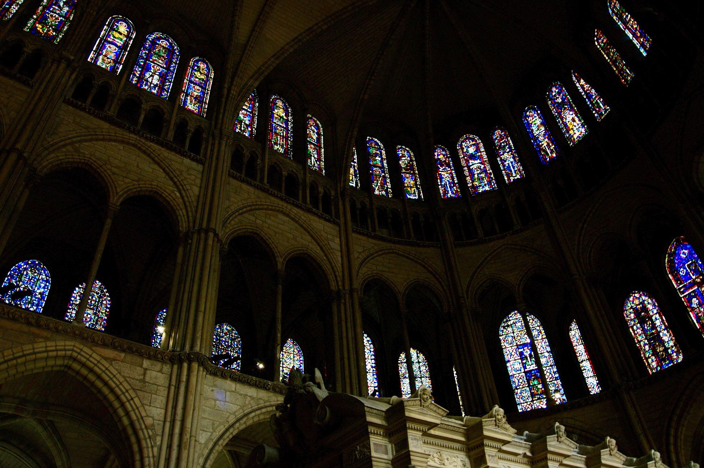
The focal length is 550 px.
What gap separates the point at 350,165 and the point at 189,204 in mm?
7244

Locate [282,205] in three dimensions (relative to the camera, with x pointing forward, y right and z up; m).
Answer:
(16.28, -2.05, 0.85)

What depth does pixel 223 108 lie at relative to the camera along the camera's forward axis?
16.2m

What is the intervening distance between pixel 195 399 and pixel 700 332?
12.5 metres

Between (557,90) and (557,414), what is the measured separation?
11268 mm

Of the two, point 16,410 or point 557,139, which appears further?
point 557,139

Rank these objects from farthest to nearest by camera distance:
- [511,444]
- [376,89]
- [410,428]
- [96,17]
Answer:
1. [376,89]
2. [96,17]
3. [511,444]
4. [410,428]

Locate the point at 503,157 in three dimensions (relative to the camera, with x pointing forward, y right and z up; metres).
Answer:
(20.77, 5.71, 2.89)

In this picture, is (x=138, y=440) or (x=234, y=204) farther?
(x=234, y=204)

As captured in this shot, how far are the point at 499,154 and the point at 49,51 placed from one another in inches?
594

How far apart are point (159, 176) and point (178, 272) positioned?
2.79 m

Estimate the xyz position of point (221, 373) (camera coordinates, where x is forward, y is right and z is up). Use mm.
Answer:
(11750, -2791, -2992)

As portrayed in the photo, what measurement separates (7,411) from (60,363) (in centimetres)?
195

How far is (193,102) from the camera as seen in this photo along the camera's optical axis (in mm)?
16625

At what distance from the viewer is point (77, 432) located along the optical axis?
41.8 feet

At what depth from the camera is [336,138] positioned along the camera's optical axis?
65.7 ft

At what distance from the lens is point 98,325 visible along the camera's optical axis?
1548 cm

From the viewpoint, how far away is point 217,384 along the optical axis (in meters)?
11.6

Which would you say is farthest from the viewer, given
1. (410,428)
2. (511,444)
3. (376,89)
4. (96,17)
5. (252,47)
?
(376,89)

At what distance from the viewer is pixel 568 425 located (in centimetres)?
1488

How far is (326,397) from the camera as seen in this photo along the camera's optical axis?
5.65m

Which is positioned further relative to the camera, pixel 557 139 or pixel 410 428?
pixel 557 139

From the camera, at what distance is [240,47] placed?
17.6 metres
